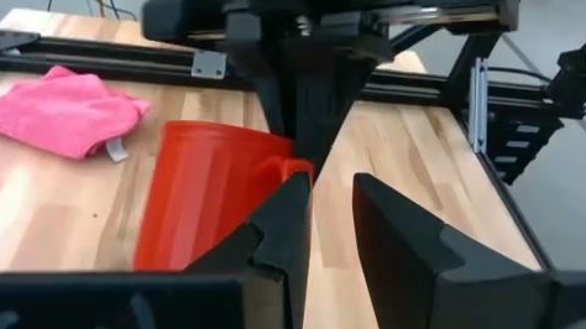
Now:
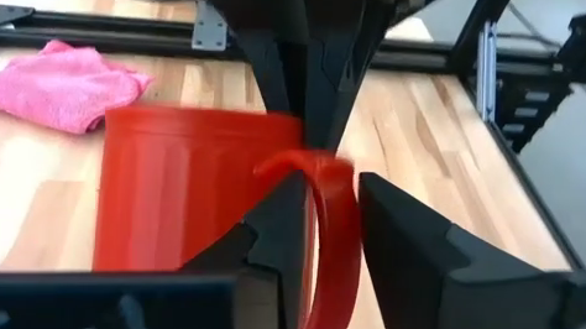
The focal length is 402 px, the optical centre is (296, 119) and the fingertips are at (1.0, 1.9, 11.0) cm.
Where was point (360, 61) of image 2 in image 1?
[341, 100]
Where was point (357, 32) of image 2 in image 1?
[332, 82]
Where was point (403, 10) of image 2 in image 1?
[374, 65]
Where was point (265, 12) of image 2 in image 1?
[269, 65]
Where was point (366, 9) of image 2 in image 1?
[336, 67]
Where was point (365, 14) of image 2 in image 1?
[336, 70]
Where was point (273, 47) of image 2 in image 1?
[274, 89]
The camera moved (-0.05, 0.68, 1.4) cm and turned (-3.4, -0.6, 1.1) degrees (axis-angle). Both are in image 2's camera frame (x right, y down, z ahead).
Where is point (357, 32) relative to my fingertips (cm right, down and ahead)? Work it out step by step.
Match in image 1: (332, 82)
Lens distortion: small
Without the rotation = (332, 82) rotated by (3.4, 0.6, -1.1) degrees = (336, 57)
Shift in y = 57 - 32 = 25 px
Pixels from centre = 57 - 119 = -62 px
Depth = (focal length × move down - pixels from centre × move ahead) / shift = (402 × 0.68 - (-62) × 1.4) / 25 = (273.36 - (-86.8)) / 25 = 360.16 / 25 = 14.4 cm
Right of the camera = (x - centre x) × depth / focal length = (357 - 296) × 14.4 / 402 = 2.2 cm
Down from the camera = (y - centre y) × depth / focal length = (32 - 119) × 14.4 / 402 = -3.1 cm
From the fingertips = (right, down, depth) - fingertips = (2.2, -3.1, 14.4) - (1.0, 1.9, 11.0) = (1.2, -5.0, 3.4) cm
Between the fingers? no
